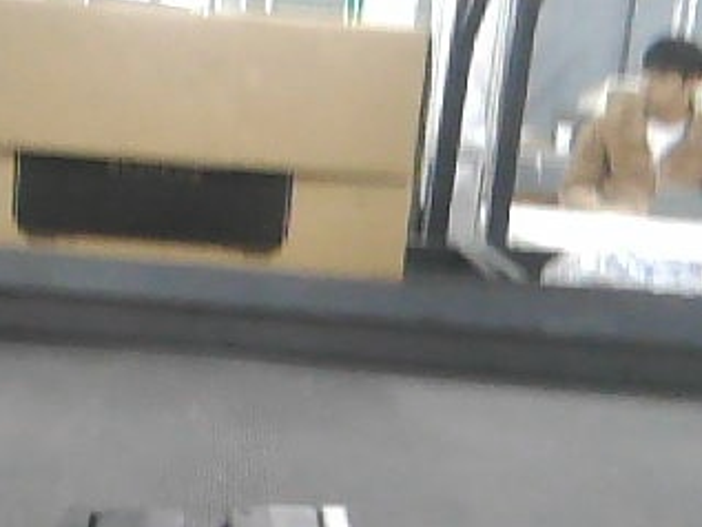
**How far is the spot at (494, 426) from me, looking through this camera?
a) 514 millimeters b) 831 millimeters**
b)

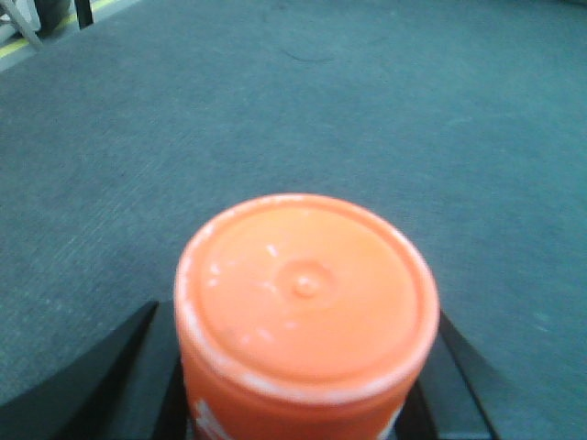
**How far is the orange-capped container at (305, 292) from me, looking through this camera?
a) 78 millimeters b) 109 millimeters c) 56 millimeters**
a)

